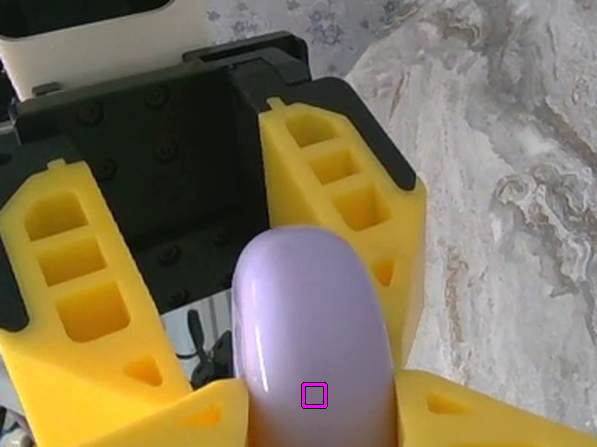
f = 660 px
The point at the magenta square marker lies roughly 1.5 centimeters from the fingertips.
